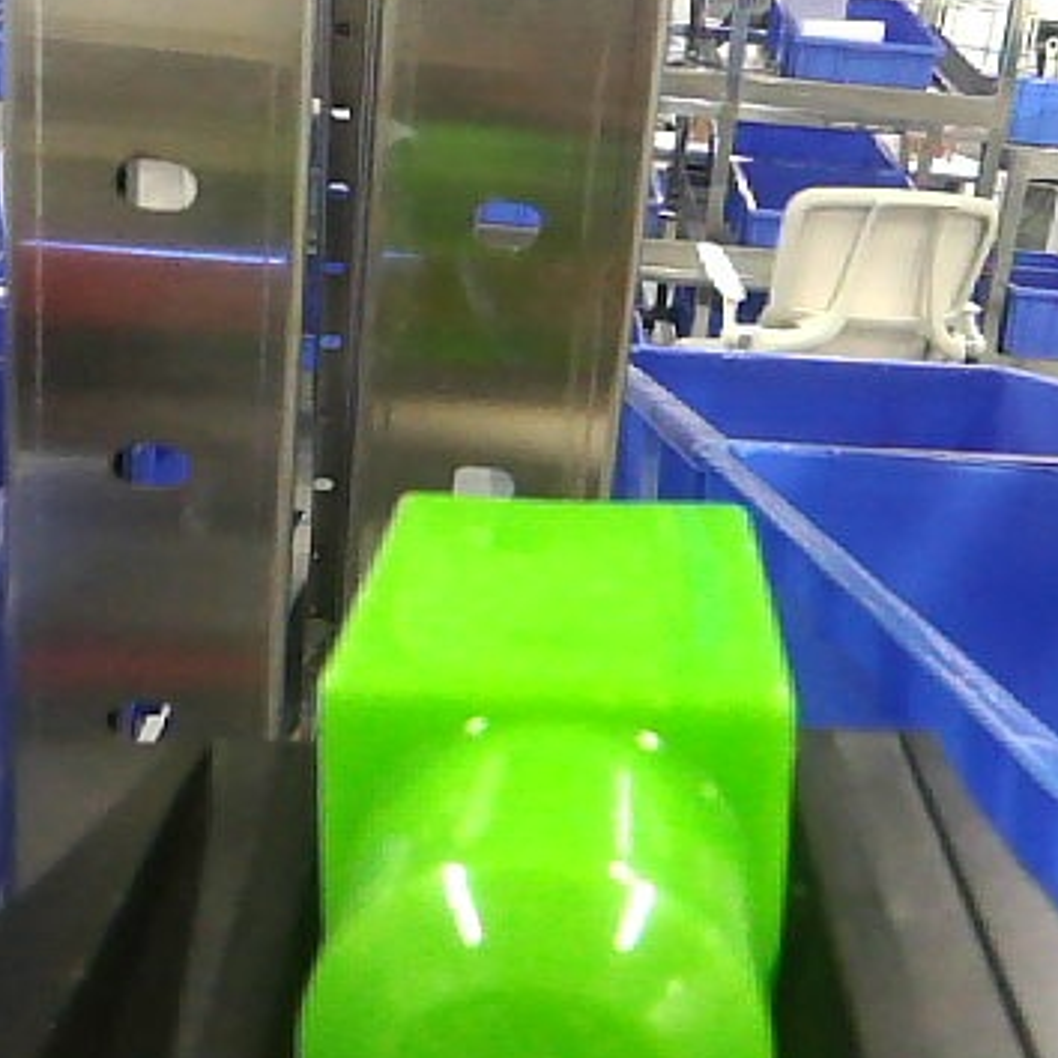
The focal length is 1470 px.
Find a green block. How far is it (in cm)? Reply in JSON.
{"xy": [557, 700], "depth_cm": 9.7}
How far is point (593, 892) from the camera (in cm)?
8.8
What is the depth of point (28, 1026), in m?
0.080
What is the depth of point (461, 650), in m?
0.102
